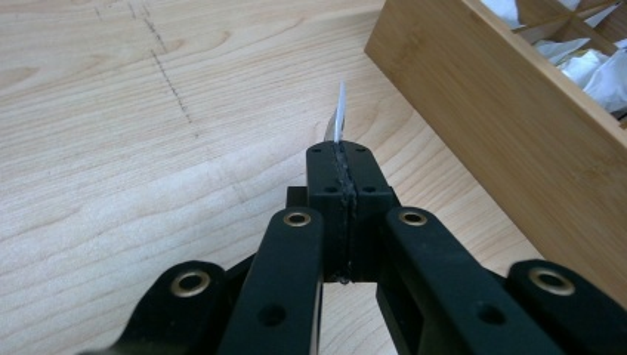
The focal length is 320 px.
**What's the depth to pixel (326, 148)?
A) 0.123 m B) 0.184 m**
A

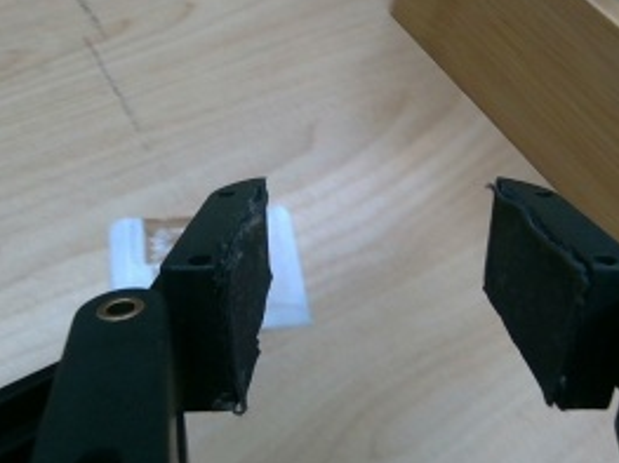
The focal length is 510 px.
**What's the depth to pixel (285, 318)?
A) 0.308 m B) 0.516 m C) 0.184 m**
C

